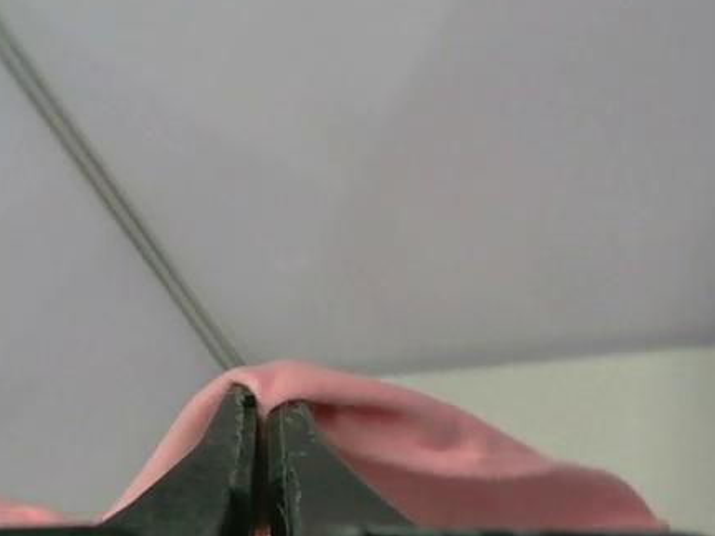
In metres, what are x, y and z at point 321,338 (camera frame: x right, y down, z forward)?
(-0.064, 0.119, 1.208)

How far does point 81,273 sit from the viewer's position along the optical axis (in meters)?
1.097

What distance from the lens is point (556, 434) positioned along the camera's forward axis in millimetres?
918

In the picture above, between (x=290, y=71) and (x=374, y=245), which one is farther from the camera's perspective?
(x=374, y=245)

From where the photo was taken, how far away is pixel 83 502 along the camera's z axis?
1032 mm

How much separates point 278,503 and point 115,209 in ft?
3.790

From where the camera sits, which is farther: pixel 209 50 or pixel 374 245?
pixel 374 245

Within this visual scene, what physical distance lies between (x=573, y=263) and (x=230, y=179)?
1.603 feet

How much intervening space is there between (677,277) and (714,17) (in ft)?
1.012

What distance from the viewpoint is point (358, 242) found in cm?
104.6

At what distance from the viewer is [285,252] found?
111.3cm

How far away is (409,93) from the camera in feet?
2.863

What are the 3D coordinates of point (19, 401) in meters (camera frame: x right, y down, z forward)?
(-0.490, 0.192, 0.973)

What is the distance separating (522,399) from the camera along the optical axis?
0.998m

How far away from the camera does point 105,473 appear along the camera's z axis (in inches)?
42.25

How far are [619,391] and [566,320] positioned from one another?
118 millimetres

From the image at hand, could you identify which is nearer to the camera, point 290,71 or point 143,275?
point 290,71

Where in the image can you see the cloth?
(419, 455)
